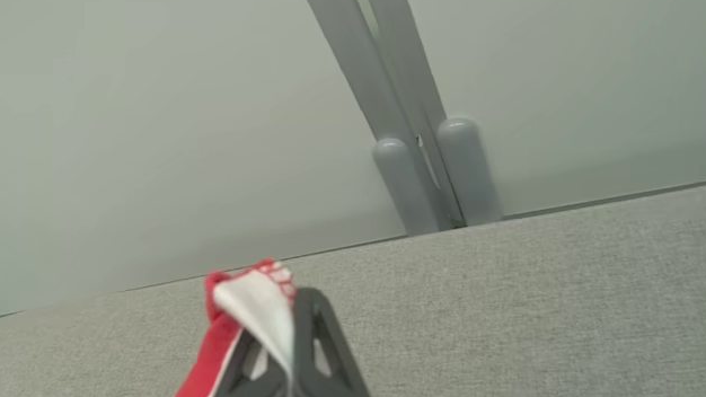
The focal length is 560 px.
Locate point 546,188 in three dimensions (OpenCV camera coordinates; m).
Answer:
(0.204, -0.008, 0.634)

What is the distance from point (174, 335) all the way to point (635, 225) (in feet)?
0.927

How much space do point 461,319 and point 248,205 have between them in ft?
1.444

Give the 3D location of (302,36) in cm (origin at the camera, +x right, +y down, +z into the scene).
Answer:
(-4.7, -14.7, 52.7)

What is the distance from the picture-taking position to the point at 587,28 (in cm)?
50.7

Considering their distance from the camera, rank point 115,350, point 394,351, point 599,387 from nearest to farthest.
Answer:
point 599,387, point 394,351, point 115,350

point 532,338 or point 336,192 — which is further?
point 336,192

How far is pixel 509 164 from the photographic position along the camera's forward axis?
0.614m

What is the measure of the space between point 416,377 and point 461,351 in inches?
1.01

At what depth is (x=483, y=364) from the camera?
10.66 inches

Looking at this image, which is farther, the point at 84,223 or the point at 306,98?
the point at 84,223

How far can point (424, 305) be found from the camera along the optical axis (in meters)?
0.311

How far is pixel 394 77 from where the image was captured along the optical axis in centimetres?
55.2

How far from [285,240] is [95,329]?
35.2 centimetres

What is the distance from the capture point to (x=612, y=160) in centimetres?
60.1

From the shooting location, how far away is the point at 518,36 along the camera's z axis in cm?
51.6

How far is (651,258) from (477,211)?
370 millimetres

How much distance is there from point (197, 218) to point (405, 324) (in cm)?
47.2

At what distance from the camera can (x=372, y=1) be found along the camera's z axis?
0.501 metres

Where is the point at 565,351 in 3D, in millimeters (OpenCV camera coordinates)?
(97, 71, 264)

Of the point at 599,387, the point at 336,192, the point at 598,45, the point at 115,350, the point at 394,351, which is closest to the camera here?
the point at 599,387

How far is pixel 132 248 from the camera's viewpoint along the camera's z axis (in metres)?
0.772

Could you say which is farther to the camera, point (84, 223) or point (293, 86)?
point (84, 223)
